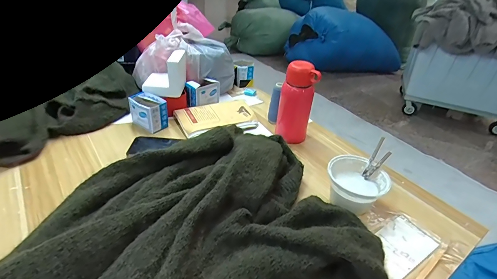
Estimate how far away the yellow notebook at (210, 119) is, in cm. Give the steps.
Edges: (179, 125), (249, 106)
True size ≈ 19.7 cm
Size in the image = √((249 − 179)² + (125 − 106)²) = 73 px
Focal length ≈ 290 px
Depth = focal length × true size ÷ size in the image = 290 × 19.7 ÷ 73 = 78.3 cm
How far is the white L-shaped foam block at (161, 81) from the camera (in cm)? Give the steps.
Edges: (175, 50), (175, 97)
True size ≈ 13.1 cm
Size in the image = 97 − 50 = 47 px
Depth = focal length × true size ÷ size in the image = 290 × 13.1 ÷ 47 = 80.8 cm
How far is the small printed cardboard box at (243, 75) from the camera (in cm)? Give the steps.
Edges: (243, 60), (243, 87)
True size ≈ 9.7 cm
Size in the image = 87 − 60 = 27 px
Depth = focal length × true size ÷ size in the image = 290 × 9.7 ÷ 27 = 104.2 cm
